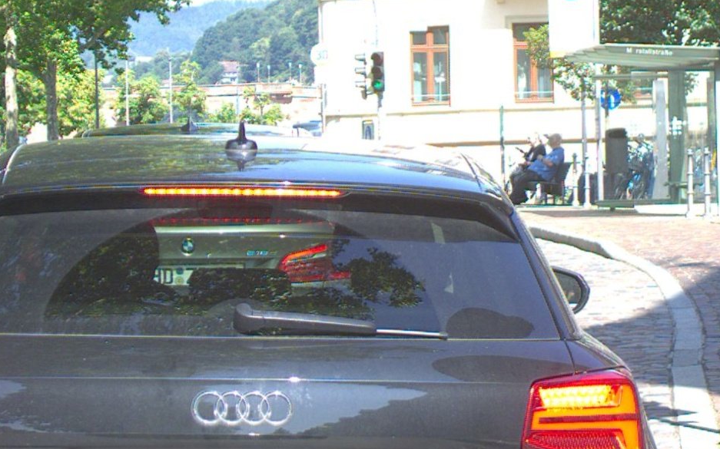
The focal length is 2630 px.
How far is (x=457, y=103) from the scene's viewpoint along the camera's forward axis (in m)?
69.2

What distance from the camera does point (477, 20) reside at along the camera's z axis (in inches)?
2711

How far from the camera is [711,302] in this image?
2121cm

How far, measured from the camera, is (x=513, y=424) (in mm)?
5154

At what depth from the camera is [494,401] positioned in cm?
493

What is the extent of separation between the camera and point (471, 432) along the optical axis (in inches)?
199

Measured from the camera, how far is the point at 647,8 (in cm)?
4320

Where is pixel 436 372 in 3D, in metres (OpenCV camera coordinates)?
(0.14, 0.28, 4.94)

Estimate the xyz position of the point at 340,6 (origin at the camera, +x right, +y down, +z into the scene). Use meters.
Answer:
(-0.53, -5.68, 68.88)

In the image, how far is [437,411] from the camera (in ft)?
16.1

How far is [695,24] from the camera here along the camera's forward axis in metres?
43.8
